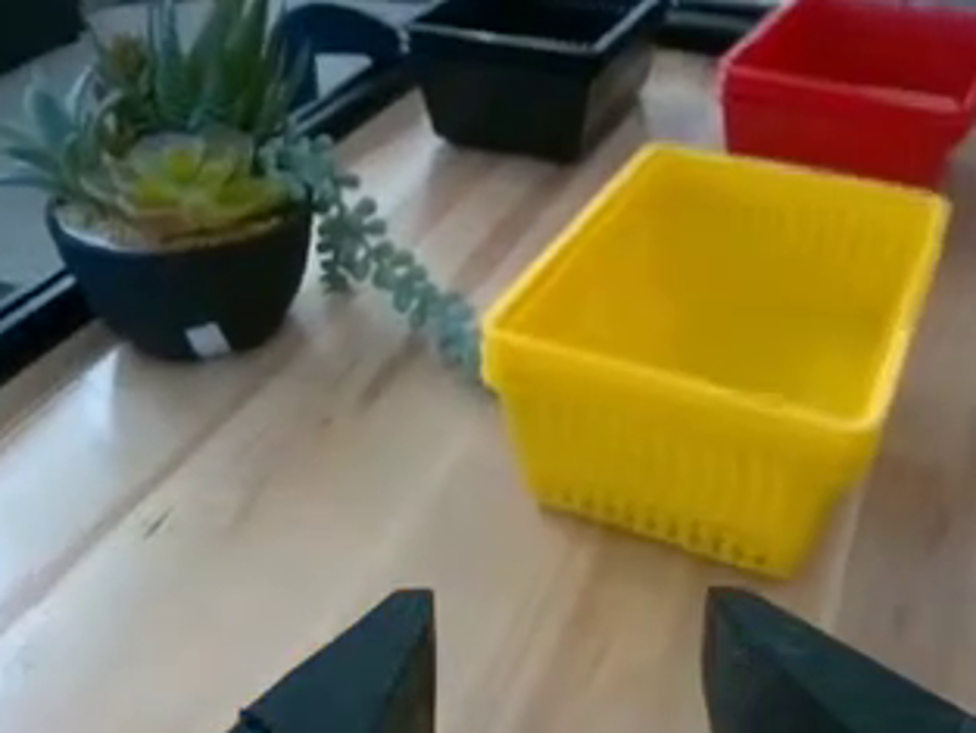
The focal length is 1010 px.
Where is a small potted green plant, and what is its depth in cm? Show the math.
Location: (166, 157)
Edge pixels: (100, 317), (340, 171)
Size in the image = sqrt((340 - 100)**2 + (317 - 171)**2) = 281 px
Physical size ~ 10.9 cm
Distance = focal length * physical size / size in the image = 1010 * 10.9 / 281 = 39.2 cm
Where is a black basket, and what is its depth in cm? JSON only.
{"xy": [522, 107], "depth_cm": 53.6}
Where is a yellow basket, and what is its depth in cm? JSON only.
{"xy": [703, 329], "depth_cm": 41.0}
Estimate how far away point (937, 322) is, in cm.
42.2
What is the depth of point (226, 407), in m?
0.380
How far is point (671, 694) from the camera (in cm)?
27.8
